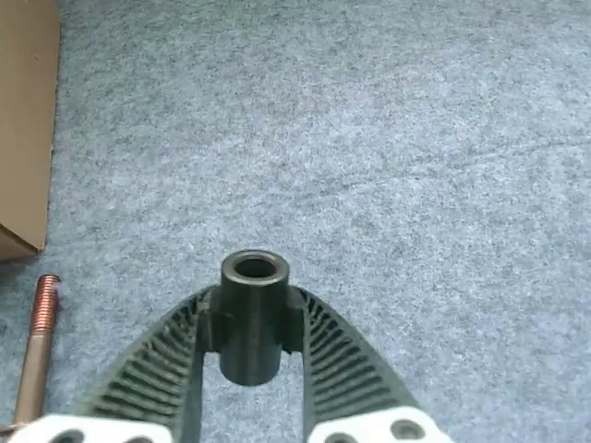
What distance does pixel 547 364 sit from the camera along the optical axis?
0.17m

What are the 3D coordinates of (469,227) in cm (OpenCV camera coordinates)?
(8.7, 0.7, 20.3)

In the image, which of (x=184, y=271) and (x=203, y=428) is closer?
(x=203, y=428)

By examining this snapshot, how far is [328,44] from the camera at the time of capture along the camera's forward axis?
0.27m

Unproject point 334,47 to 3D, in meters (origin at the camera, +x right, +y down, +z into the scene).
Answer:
(0.029, -0.105, 0.266)

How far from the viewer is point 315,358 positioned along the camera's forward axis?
0.10 meters

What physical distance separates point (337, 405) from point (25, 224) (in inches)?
7.19

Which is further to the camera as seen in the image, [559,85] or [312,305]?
[559,85]

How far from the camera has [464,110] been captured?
0.779ft

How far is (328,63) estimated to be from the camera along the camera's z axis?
0.26 m

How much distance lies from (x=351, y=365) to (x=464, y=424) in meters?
0.10

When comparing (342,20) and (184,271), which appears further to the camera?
(342,20)

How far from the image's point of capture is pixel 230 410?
0.565ft

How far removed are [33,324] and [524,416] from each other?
0.681ft

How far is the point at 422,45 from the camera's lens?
263mm

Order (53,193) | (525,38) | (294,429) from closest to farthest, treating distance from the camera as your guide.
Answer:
(294,429) < (53,193) < (525,38)

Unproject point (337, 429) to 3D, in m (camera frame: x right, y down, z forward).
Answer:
(0.008, 0.037, 0.073)

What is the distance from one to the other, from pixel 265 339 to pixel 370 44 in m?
0.21

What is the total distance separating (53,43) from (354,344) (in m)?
0.28

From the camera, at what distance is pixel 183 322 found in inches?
4.15

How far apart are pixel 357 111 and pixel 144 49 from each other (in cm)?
14.5

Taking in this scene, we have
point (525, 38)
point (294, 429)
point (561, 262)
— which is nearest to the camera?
point (294, 429)

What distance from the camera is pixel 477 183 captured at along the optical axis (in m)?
0.21
